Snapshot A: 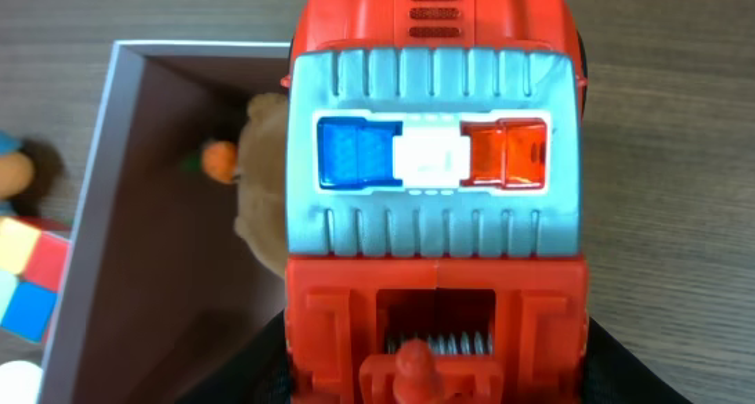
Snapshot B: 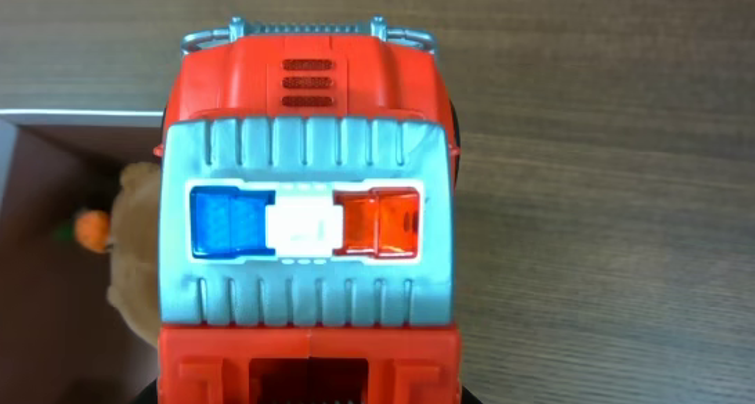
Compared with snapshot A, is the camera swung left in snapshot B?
no
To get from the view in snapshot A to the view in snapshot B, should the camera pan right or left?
right
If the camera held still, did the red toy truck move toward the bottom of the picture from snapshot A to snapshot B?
yes
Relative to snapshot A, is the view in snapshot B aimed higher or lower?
higher
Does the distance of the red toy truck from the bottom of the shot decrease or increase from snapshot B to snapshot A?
increase
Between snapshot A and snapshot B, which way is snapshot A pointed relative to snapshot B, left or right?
left
